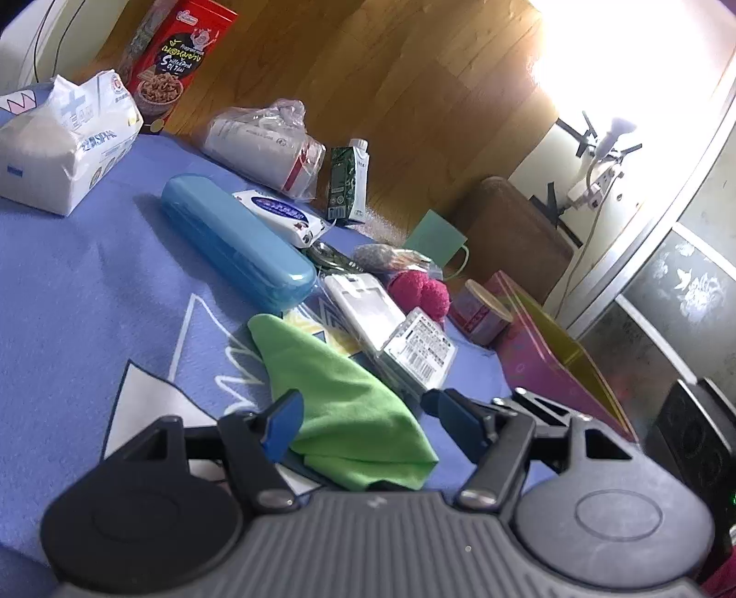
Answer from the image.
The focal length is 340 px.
- The barcode label is how far from the camera? Give it in cm. Tell me briefly.
- 25.5 cm.
- Find the distance between the small green carton at [350, 184] and the barcode label at [414, 350]. Give it in cm. Tell me briefly.
- 30.1 cm
- Teleop here, how wide is the small green carton so I can set the jaws? Give it in cm. Tell me briefly.
- Best guess: 5.7 cm.
- Along the viewing direction, how far away is the long blue hard case? Give it in cm. Tell me briefly.
- The depth is 20.6 cm.
- Which is nearer to the camera, would you say: the red cereal box or the green cloth? Tell me briefly.
- The green cloth is the nearer one.
- The small green carton vs the wet wipes pack, which is nearer the lens? Tell me briefly.
- The closer one is the wet wipes pack.
